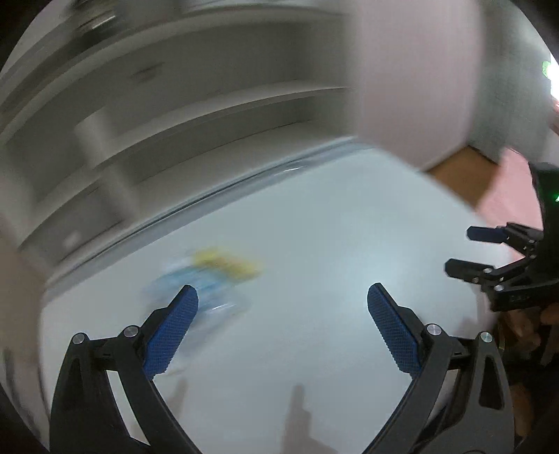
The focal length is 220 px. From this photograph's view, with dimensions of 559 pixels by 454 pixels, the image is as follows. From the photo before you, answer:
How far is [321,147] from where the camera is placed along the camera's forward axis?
412 mm

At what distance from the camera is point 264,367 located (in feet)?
0.524

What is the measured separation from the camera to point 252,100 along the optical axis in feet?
0.975

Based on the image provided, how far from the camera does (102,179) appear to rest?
22.2cm

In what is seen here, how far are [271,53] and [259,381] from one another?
0.549m

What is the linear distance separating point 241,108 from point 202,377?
35.0cm

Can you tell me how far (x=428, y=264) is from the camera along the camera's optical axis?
0.215 m

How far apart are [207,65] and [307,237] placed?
0.371 meters

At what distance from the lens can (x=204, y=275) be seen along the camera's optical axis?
0.753 feet

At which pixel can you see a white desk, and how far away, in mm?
(314,349), 169 mm

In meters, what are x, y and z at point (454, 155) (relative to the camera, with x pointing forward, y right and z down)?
(1.655, 1.878, -0.779)

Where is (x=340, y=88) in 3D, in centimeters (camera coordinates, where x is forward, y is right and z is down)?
(35.4, 12.2, -27.8)

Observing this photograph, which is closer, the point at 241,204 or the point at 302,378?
the point at 302,378

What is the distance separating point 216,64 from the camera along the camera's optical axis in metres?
0.316

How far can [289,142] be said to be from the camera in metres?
0.438

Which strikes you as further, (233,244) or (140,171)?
(140,171)

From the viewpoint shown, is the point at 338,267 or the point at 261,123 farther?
the point at 261,123

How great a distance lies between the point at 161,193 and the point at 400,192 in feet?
1.356
